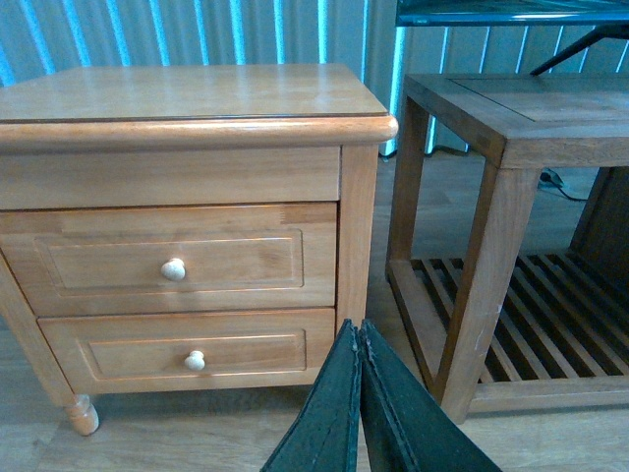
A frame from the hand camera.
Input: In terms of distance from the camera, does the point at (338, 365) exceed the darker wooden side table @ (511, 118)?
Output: No
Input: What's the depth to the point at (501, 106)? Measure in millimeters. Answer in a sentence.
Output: The point at (501, 106) is at a depth of 495 mm.
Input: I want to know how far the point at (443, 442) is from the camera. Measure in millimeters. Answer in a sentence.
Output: The point at (443, 442) has a depth from the camera of 61 mm.
